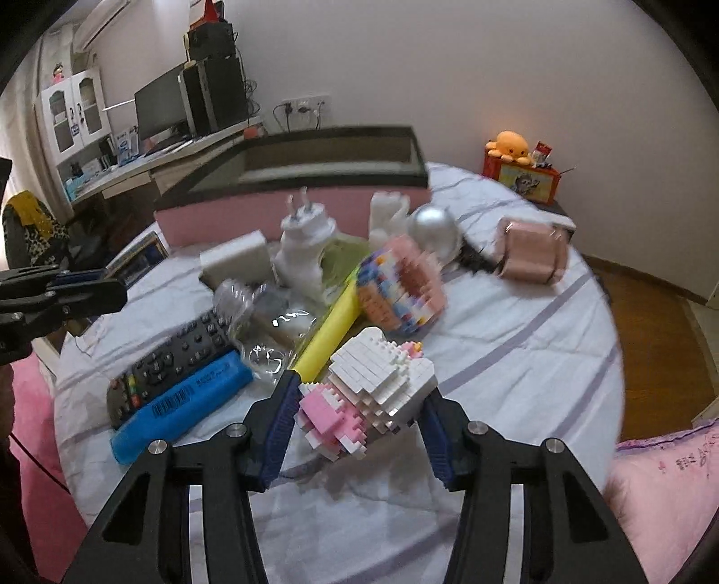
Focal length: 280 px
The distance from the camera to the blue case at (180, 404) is 11.8 cm.
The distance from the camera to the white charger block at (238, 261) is 17.9 cm.
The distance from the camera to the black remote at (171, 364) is 14.0 cm.
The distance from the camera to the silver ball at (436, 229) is 17.7 cm.
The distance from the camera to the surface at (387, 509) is 9.2 cm.
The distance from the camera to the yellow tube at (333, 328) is 14.4 cm.
